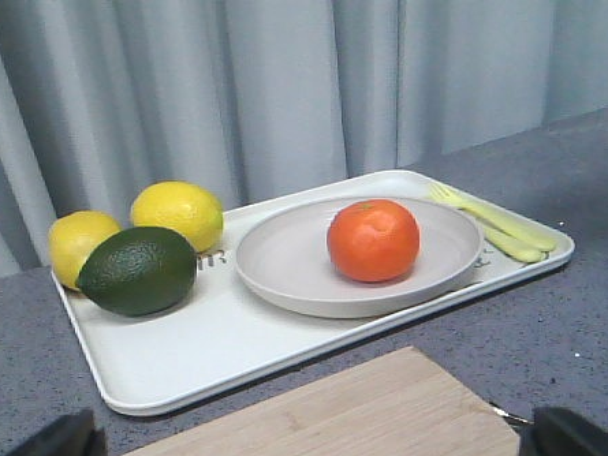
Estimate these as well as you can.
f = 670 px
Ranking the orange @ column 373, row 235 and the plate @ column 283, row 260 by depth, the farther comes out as the plate.
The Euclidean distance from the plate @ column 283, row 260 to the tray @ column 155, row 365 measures 17.1 centimetres.
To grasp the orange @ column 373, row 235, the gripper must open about 6.8 centimetres.
